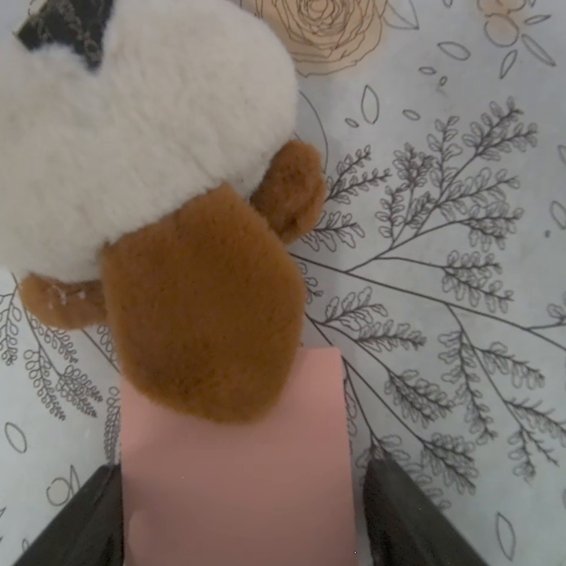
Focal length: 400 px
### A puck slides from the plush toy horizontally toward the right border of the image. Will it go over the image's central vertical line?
yes

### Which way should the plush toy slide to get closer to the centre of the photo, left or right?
right

